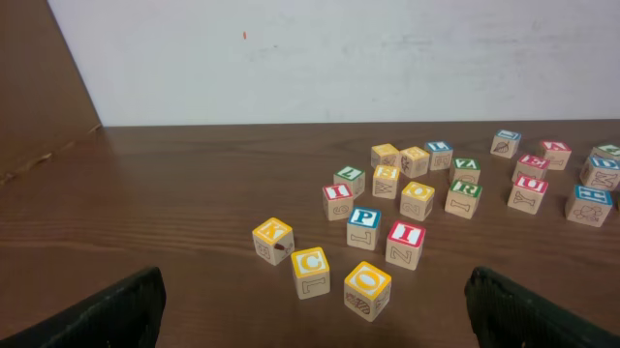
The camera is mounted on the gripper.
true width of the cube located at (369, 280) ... 1.6 in
